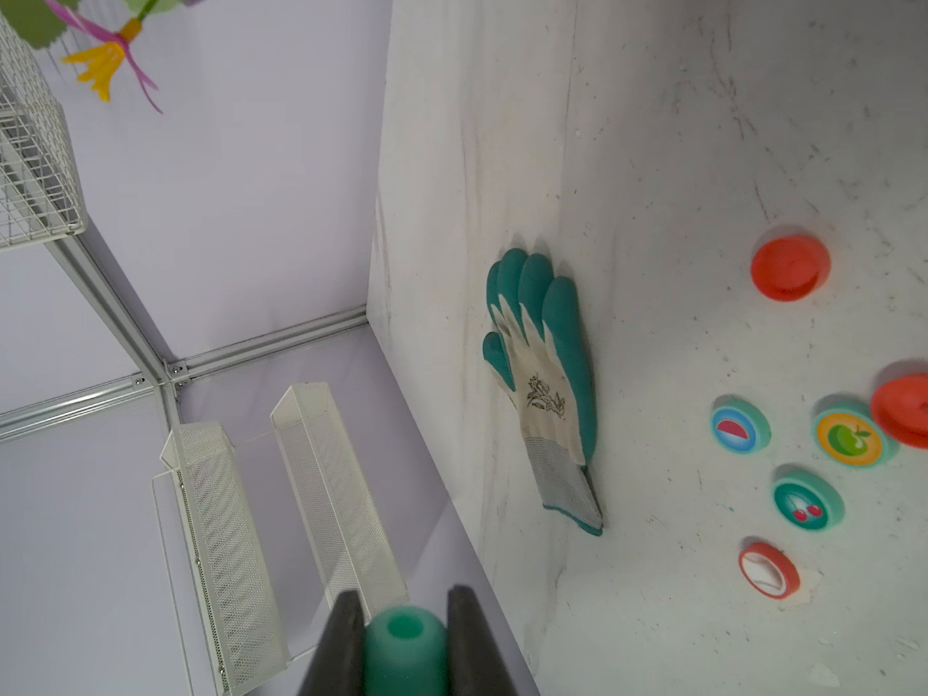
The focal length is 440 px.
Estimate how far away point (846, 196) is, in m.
0.172
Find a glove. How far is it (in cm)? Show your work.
Position in the image: (531, 348)
Edge pixels: (516, 248), (564, 514)
Span in the image = √((564 - 516)² + (514 - 248)²) = 270 px
Actual span ≈ 22.7 cm
Depth = focal length · actual span / span in the image = 440 · 22.7 / 270 = 37.0 cm
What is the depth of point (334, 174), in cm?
61.0
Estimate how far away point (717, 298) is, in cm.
22.9
